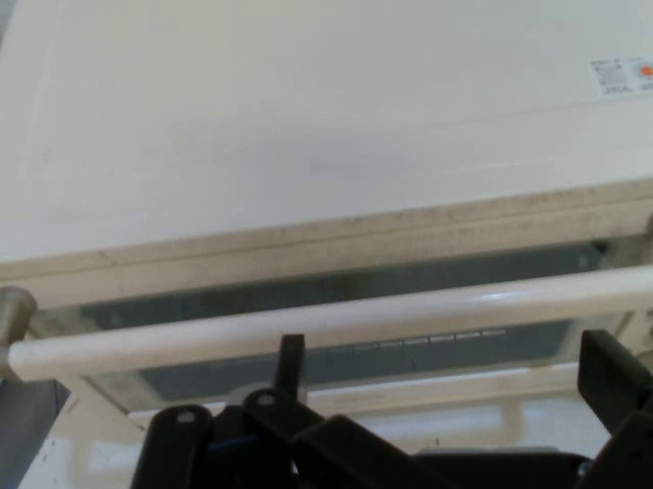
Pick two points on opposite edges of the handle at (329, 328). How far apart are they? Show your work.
True size: about 2.1 cm
Edge pixels: (327, 304), (332, 345)
Size in pixels = sqrt((332 - 327)^2 + (345 - 304)^2) = 41 px
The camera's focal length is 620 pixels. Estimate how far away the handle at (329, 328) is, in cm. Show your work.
Depth = focal length * true size / size in pixels = 620 * 2.1 / 41 = 31.8 cm
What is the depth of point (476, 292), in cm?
31.2
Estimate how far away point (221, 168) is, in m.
0.352
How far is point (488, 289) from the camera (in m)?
0.313
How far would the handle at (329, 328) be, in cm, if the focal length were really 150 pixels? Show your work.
Depth = focal length * true size / size in pixels = 150 * 2.1 / 41 = 7.7 cm
